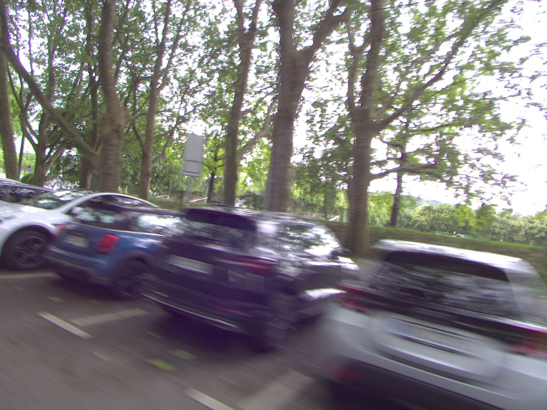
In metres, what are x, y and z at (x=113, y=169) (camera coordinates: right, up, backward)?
(-5.65, 1.22, -11.86)

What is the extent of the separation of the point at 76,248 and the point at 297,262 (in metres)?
3.41

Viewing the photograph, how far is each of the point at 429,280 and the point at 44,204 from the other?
672cm

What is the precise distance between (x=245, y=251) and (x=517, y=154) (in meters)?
13.1

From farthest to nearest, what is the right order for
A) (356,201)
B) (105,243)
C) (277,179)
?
1. (356,201)
2. (277,179)
3. (105,243)

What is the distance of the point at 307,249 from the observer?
461 centimetres

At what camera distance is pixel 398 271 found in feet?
10.1

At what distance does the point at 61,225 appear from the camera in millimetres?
5425

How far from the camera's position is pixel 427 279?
11.7 feet

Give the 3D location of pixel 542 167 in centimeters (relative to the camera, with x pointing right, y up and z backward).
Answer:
(1756, 236, -2245)

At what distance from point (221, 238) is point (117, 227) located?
91.2 inches

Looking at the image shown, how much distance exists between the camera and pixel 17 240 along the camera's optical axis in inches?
227

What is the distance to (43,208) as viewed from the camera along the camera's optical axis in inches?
249

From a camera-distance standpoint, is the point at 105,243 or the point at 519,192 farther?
the point at 519,192

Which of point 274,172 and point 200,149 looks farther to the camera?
point 200,149

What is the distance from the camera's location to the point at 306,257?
14.2 ft

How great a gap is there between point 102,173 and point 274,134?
7.01 m

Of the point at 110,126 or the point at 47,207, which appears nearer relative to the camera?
the point at 47,207

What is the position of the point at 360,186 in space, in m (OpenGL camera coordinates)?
(3.66, 0.76, -14.29)

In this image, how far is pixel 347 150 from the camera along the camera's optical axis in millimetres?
16362

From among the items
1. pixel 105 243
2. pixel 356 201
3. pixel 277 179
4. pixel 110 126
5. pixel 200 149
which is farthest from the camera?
pixel 356 201

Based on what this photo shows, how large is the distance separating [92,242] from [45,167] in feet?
97.7

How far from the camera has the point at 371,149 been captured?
14.4 m
